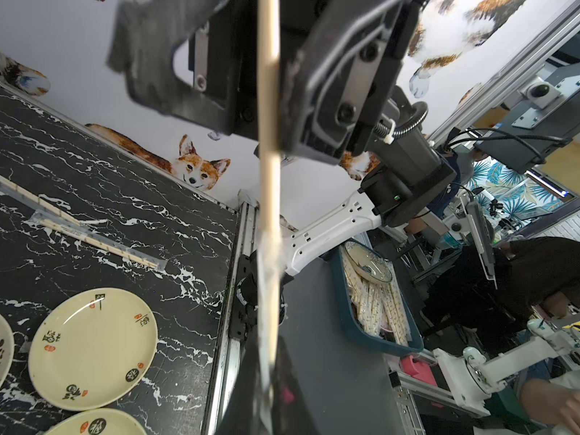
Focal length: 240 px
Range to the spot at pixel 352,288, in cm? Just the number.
69.8
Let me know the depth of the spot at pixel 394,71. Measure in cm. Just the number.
11.1
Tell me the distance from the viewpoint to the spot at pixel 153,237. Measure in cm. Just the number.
49.1
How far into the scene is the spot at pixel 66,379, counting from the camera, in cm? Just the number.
28.8
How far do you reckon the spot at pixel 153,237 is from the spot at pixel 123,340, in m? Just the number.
0.197
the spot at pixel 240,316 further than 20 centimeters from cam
yes
